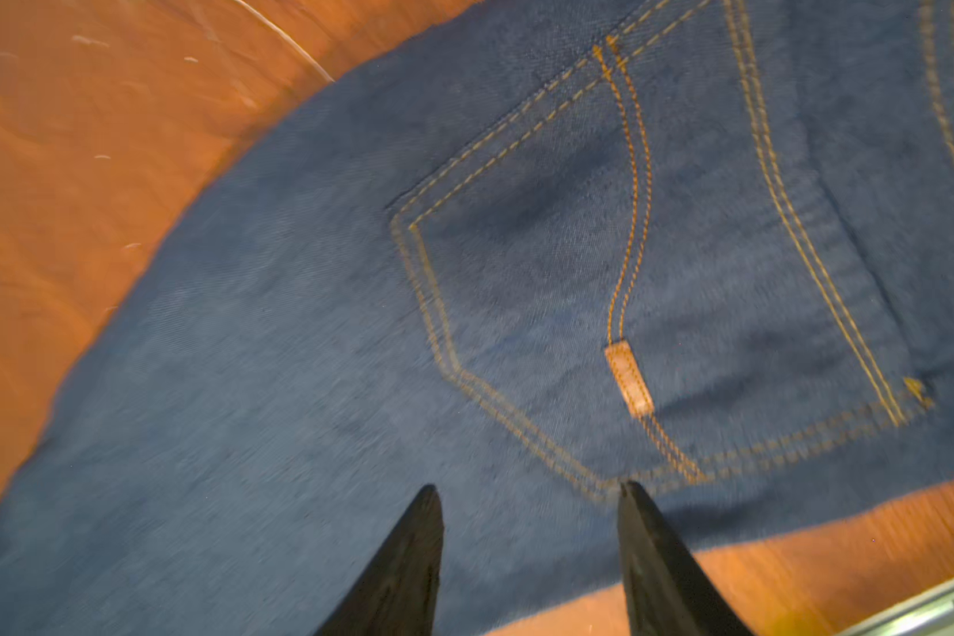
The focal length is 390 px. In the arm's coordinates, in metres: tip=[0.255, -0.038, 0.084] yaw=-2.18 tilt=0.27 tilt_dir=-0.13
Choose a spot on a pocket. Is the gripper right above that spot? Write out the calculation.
Pocket: pixel (627, 246)
Where the gripper would land: (547, 377)
Error right in the picture ≈ 0.029 m
Error up in the picture ≈ 0.051 m
Picture right, in the arm's axes = (cos(yaw), sin(yaw)) = (cos(-2.18), sin(-2.18)) = (-0.572, -0.820)
Picture up, in the arm's axes = (-sin(yaw), cos(yaw)) = (0.820, -0.572)
Move = error right * picture right + error up * picture up = 0.029 * (-0.572, -0.820) + 0.051 * (0.820, -0.572) = (0.025, -0.053) m
Target = tip + move = (0.255, -0.038) + (0.025, -0.053) = (0.280, -0.091) m
Distance to move = sqrt(0.025^2 + (-0.053)^2) = 0.059 m
Lined up (within 0.02 m)? 0.059 >= 0.02, so no
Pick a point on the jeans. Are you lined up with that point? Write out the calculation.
Jeans: pixel (673, 232)
Where the gripper would land: (547, 377)
Error right in the picture ≈ 0.045 m
Error up in the picture ≈ 0.057 m
Picture right, in the arm's axes = (cos(yaw), sin(yaw)) = (cos(-2.18), sin(-2.18)) = (-0.572, -0.820)
Picture up, in the arm's axes = (-sin(yaw), cos(yaw)) = (0.820, -0.572)
Move = error right * picture right + error up * picture up = 0.045 * (-0.572, -0.820) + 0.057 * (0.820, -0.572) = (0.021, -0.070) m
Target = tip + move = (0.255, -0.038) + (0.021, -0.070) = (0.276, -0.108) m
Distance to move = sqrt(0.021^2 + (-0.070)^2) = 0.073 m
Lined up (within 0.02 m)? 0.073 >= 0.02, so no
